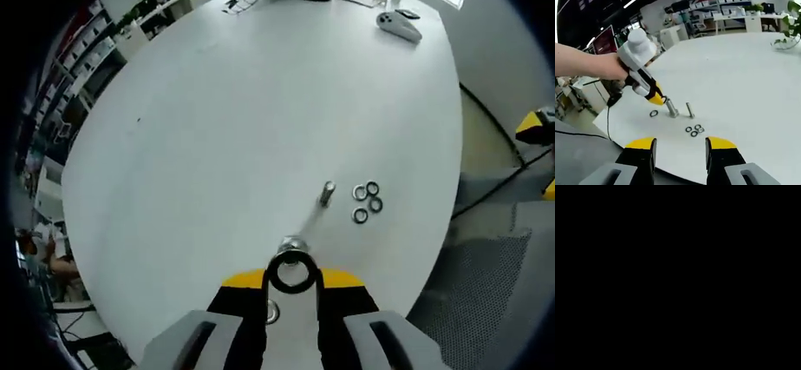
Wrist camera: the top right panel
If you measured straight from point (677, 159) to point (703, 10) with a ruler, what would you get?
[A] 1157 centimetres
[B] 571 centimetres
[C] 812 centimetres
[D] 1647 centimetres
B
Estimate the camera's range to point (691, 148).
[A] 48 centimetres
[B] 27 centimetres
B
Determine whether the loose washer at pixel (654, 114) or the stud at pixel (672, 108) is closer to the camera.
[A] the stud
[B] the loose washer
A
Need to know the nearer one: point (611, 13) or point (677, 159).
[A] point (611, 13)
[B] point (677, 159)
B
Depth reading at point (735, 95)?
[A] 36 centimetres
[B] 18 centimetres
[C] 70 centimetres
A
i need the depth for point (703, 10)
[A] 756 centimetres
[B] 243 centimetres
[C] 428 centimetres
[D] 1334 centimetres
C
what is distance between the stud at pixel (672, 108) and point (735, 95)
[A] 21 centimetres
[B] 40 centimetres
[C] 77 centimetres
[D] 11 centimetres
A
